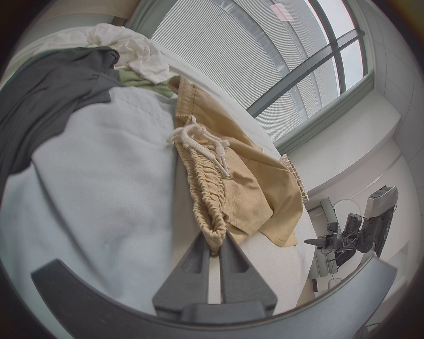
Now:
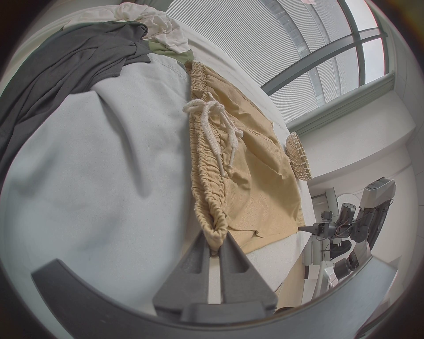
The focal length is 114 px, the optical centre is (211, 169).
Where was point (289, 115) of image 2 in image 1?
[275, 134]
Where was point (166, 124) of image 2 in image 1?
[128, 199]
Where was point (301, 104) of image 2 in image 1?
[285, 122]
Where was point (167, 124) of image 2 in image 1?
[130, 198]
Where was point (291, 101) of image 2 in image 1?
[276, 121]
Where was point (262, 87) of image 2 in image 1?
[246, 109]
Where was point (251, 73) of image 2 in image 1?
[235, 98]
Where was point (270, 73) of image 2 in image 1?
[254, 96]
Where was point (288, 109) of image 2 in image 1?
[274, 128]
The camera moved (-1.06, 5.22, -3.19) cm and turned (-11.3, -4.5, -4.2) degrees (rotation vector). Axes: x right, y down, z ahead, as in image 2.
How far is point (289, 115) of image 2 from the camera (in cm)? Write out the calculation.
Same point in image 1: (275, 134)
Lens distortion: too large to triangulate
Depth by eye ≈ 140.5 cm
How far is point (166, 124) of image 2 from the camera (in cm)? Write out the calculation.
Same point in image 1: (128, 199)
Lens distortion: too large to triangulate
Depth by eye ≈ 11.6 cm
